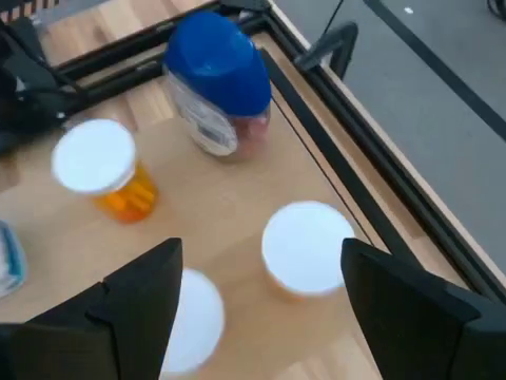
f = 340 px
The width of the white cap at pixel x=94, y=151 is 0.05 metres.
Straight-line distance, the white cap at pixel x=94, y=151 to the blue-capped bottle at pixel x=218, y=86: 0.08 metres.
